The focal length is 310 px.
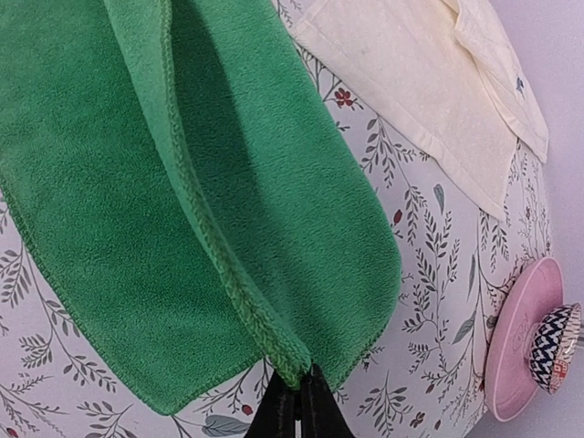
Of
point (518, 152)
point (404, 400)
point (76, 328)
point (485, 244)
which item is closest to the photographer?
point (76, 328)

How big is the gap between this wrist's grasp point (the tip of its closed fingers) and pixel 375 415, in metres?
0.151

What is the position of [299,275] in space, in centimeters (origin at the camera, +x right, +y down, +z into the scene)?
(0.3, 3.0, 16.2)

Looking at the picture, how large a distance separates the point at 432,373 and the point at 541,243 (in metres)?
0.244

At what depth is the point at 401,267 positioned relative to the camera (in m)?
0.187

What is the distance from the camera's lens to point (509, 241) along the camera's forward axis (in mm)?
269

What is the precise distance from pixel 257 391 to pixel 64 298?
115mm

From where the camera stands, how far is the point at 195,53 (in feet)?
0.467

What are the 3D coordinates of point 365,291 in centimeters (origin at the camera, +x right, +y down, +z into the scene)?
(4.2, 4.3, 17.4)

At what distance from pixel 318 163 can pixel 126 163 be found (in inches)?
3.93

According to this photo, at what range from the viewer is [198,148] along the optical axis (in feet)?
0.475

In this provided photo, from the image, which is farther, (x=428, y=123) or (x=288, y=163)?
(x=428, y=123)

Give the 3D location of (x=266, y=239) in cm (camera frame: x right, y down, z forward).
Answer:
(-1.4, 1.1, 15.8)

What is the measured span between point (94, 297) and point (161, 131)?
8.4 centimetres

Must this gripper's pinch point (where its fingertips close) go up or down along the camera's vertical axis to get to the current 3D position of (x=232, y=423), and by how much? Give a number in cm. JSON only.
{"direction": "down", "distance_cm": 6.8}

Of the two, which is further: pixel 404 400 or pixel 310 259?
pixel 404 400

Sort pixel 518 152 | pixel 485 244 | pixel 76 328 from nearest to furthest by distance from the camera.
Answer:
pixel 76 328, pixel 485 244, pixel 518 152

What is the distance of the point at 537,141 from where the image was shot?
292 millimetres

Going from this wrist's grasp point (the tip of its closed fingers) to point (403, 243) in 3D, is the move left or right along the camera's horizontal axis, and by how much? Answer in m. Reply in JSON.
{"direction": "right", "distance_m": 0.073}

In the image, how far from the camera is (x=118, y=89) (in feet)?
0.415

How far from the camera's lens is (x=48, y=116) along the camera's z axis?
0.368 ft

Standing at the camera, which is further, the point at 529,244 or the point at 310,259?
the point at 529,244

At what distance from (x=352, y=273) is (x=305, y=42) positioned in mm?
139

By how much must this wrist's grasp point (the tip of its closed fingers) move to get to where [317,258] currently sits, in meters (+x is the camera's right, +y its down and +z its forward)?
(0.011, -0.030, 0.073)

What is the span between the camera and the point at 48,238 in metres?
0.114

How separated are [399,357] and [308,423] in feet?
0.545

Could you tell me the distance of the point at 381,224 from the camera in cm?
18.2
